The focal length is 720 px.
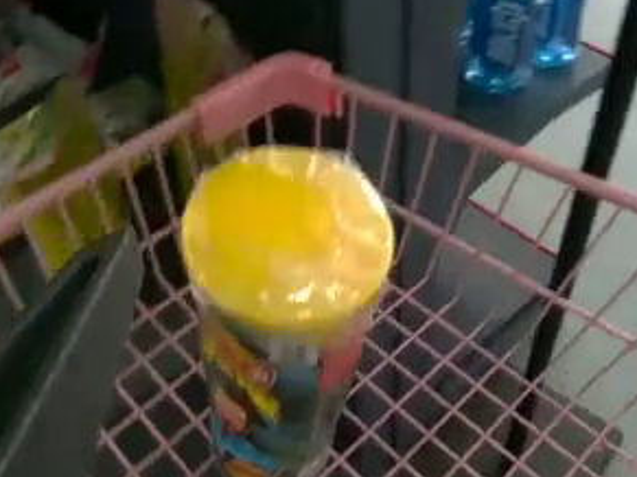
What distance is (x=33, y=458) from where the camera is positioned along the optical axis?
83 mm

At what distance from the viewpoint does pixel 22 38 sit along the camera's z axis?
75.6 centimetres

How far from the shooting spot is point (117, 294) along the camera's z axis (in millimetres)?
113

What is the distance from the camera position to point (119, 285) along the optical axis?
0.376 feet
